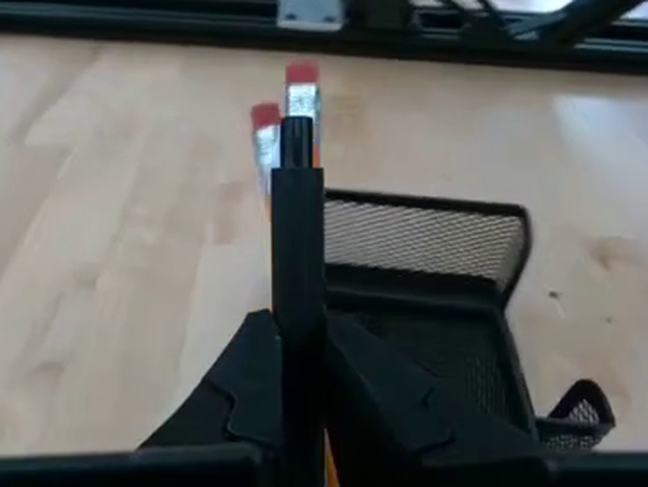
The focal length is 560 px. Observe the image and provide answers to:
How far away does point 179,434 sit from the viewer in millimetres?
61

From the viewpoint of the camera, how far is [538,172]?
0.357 metres

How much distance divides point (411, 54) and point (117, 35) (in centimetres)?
23.5

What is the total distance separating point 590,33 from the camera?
451 mm

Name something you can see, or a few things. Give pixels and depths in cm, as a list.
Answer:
- organizer (425, 264): 26.0 cm
- thin black pen (294, 221): 9.7 cm

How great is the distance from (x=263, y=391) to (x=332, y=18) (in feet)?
1.379

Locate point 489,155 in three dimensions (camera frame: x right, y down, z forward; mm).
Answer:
(102, -55, 364)

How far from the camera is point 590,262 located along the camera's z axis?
30.3 cm

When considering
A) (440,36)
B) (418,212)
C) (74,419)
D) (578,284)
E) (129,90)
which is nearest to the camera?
(74,419)

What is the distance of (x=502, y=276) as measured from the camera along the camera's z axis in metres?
0.258

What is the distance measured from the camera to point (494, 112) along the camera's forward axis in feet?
1.329

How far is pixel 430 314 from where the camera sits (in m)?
0.256

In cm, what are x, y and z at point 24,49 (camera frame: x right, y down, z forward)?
(-23.4, -15.3, 40.6)

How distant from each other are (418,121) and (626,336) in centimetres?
18.5

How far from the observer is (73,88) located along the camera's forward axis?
14.65 inches

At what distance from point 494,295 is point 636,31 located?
356mm

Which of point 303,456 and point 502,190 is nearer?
point 303,456
